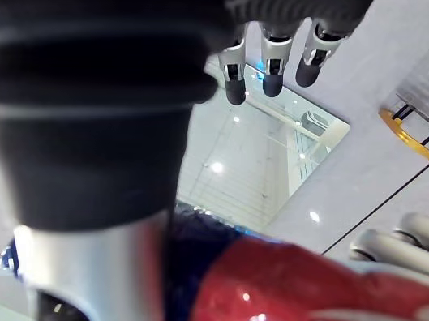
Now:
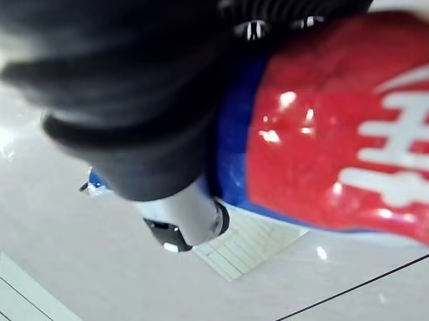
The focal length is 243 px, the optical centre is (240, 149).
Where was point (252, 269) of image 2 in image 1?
hidden
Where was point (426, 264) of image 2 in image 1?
[399, 195]
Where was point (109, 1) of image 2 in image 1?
on the gripper
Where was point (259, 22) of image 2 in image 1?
on the gripper
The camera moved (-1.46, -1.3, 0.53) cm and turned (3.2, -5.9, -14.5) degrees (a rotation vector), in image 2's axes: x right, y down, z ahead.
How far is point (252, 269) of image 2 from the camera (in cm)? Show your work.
Match in image 1: hidden, so can't triangulate
Depth by eye ≈ 63.8 cm
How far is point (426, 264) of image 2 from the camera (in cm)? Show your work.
Match in image 1: (399, 195)
Lens distortion: small
With the camera's turn undone = (399, 195) rotated by (-3.2, 5.9, 14.5) degrees = (420, 259)
Shift in x = 420 − 426 = -6 px, too small to triangulate
Depth by eye ≈ 54.1 cm
